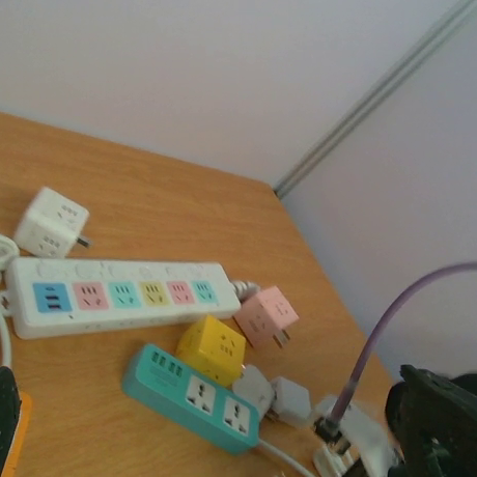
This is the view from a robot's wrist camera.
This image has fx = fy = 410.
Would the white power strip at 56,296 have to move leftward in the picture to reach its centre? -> No
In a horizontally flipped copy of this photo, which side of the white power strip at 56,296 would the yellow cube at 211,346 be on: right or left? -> Left
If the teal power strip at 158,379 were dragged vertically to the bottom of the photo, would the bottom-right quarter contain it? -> No
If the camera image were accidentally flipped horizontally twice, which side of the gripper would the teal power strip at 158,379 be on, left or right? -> Left
